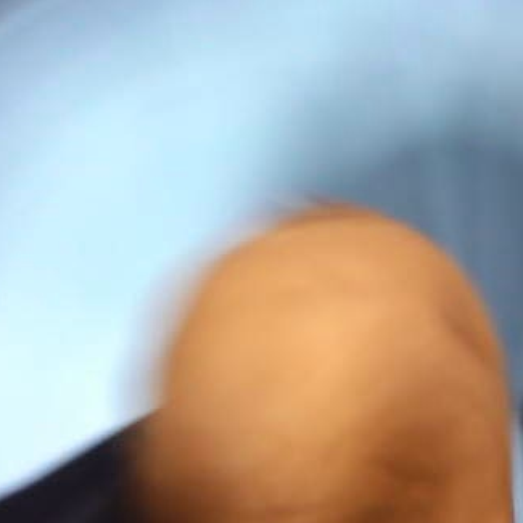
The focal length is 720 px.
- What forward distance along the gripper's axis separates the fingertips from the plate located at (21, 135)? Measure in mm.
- That'd be 13 mm.
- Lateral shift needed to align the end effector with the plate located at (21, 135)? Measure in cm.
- 5.8 cm left, approximately.
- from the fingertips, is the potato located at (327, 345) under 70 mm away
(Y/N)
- Y
